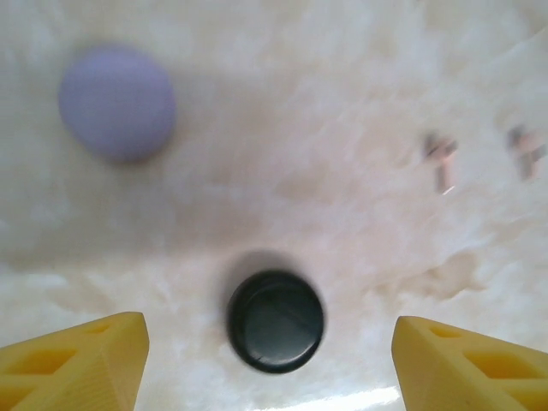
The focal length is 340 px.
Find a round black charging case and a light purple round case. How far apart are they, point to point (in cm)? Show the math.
Round black charging case: pixel (274, 321), depth ~ 15.8 cm
Light purple round case: pixel (117, 103), depth ~ 14.5 cm
Offset across the image ~ 12.0 cm
Depth offset = 15.8 - 14.5 = 1.3 cm
Total distance = sqrt(offset across the image**2 + depth offset**2) = sqrt(12.0**2 + 1.3**2) = 12.1 cm
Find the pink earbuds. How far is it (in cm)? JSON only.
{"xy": [442, 158], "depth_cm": 20.2}
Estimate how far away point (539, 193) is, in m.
0.23
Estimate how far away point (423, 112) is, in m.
0.21
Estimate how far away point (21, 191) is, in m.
0.15
